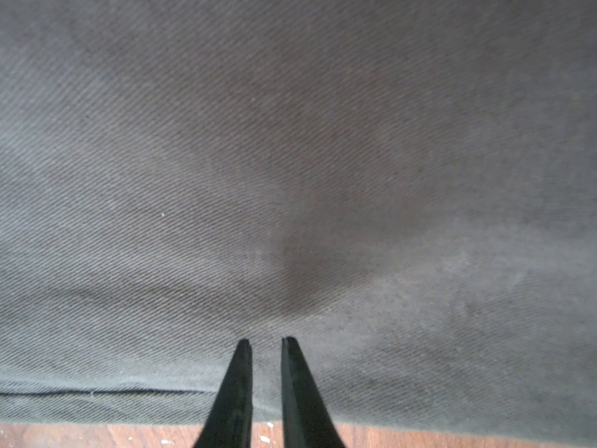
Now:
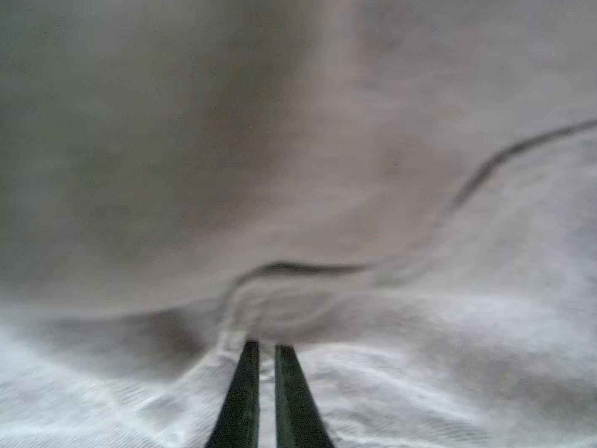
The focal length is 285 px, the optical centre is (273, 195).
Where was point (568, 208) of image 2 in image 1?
out of view
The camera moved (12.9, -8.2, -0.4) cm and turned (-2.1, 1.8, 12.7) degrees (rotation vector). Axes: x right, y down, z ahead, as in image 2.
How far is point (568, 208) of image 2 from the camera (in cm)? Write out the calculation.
Same point in image 1: out of view, so can't triangulate
Depth by eye ≈ 8.6 cm
